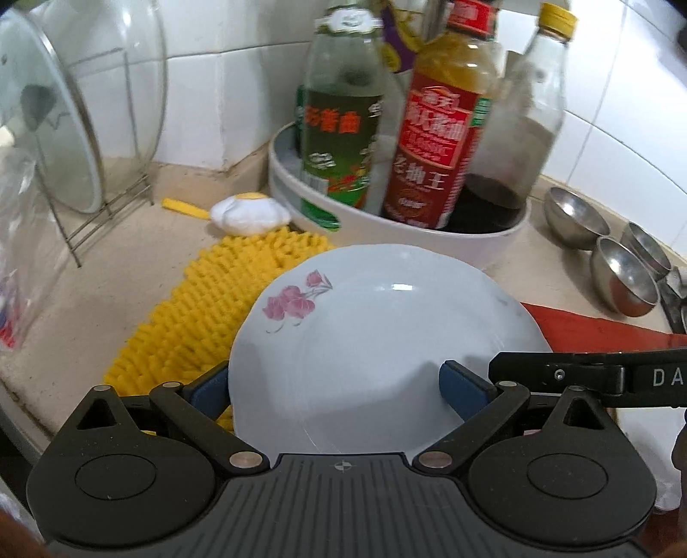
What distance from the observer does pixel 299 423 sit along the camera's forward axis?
117 millimetres

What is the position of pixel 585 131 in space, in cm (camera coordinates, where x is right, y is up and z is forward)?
(39.7, 25.2, 35.2)

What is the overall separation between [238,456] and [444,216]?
0.24 metres

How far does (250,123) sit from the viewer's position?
303 millimetres

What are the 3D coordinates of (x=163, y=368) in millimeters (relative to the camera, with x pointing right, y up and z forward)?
(-105, -49, 167)

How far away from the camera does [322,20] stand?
6.60 inches

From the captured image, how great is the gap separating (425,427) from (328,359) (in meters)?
0.05

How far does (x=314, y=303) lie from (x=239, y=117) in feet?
0.78

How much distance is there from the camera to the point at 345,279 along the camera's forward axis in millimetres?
166

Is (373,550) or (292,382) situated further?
(292,382)

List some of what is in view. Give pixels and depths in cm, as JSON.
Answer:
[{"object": "yellow chenille mat", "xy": [215, 309], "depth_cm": 20.4}, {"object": "white round tray", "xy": [472, 241], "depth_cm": 23.9}]

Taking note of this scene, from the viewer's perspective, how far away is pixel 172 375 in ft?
0.54

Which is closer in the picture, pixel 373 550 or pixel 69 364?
pixel 373 550

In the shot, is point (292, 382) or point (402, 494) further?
point (292, 382)

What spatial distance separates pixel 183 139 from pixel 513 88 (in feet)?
1.01

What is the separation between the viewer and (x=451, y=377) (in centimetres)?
12.1

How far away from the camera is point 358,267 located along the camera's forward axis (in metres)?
0.17

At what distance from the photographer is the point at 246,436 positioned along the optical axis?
0.10 metres
